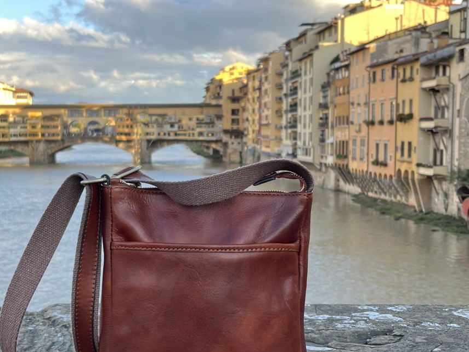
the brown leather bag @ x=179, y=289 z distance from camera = 4.6 feet
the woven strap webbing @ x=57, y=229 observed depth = 4.8 feet
